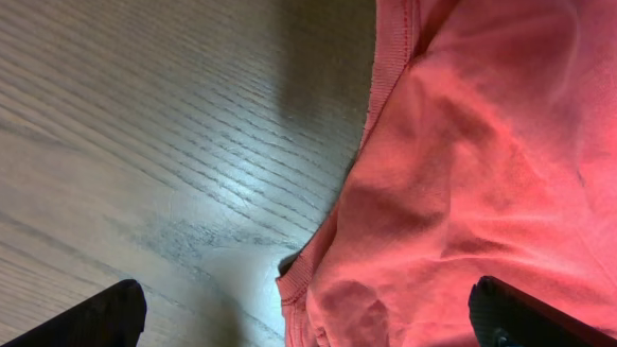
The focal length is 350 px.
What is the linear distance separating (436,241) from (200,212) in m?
0.131

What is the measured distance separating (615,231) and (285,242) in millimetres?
171

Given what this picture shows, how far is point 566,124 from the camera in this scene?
16.1cm

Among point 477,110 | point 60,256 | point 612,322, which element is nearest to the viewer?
point 477,110

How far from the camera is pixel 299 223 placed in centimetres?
20.0

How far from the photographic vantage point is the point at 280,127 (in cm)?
18.3

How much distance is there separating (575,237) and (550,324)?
13.3 centimetres

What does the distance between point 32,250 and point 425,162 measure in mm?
246

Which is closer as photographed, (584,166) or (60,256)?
(584,166)

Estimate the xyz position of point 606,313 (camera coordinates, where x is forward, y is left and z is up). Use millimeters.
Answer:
(189, -165, -78)

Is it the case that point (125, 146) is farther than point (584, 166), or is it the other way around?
point (125, 146)

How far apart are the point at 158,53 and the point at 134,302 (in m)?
0.131

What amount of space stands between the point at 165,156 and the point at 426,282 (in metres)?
0.160

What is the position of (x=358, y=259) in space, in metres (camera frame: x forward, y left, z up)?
(0.191, -0.028, -0.048)

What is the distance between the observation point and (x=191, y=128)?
0.610ft

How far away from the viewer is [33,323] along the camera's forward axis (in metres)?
0.235

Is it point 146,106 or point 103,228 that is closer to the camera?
point 146,106

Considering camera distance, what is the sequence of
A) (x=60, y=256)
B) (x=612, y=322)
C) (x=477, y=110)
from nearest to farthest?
(x=477, y=110) < (x=612, y=322) < (x=60, y=256)

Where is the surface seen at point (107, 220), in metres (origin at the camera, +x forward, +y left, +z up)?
(0.206, 0.122, -0.028)

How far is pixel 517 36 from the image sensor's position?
0.513 ft

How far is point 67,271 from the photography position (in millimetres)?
220

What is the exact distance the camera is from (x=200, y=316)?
22.6 centimetres

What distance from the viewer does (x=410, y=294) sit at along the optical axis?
0.193 metres
